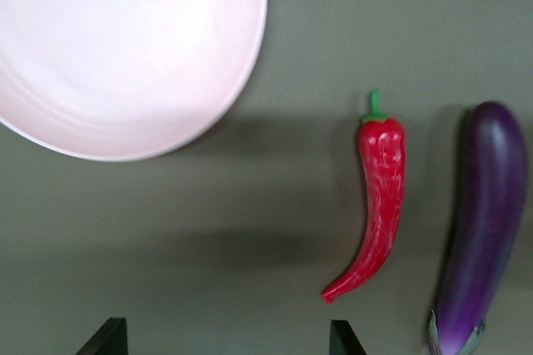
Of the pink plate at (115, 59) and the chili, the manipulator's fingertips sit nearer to the chili.
